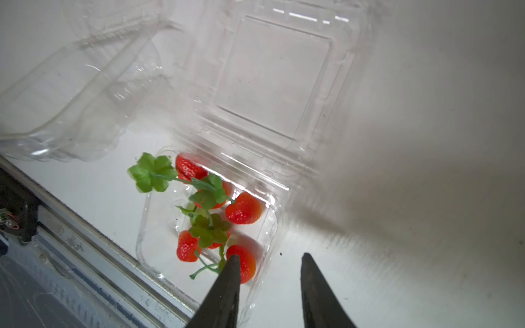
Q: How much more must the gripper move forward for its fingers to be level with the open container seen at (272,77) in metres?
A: The open container seen at (272,77): 0.078 meters.
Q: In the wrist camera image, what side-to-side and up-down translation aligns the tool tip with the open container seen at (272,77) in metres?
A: Translate 0.005 meters right and 0.080 meters up.
